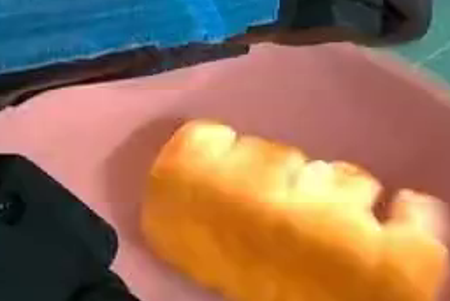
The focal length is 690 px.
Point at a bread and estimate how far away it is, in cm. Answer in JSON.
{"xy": [276, 229], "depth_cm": 23.5}
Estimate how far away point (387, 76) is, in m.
0.259
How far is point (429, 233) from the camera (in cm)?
23.9
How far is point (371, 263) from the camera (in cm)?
22.9
